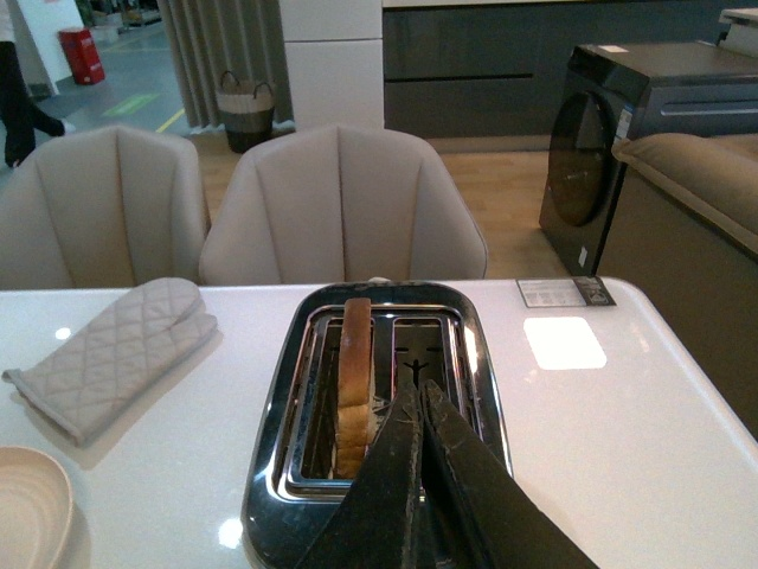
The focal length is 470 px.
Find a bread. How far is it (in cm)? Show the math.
Position in the image: (353, 382)
Opposite edges: (337, 387), (369, 388)
Size in the image = sqrt((369 - 337)^2 + (388 - 387)^2) = 32 px
Real size: about 1.9 cm
Depth = focal length * real size / size in the image = 470 * 1.9 / 32 = 27.9 cm
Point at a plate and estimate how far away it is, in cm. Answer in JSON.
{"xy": [36, 485], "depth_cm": 45.2}
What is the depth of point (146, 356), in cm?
57.6
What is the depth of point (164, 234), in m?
0.895
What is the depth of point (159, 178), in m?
0.870
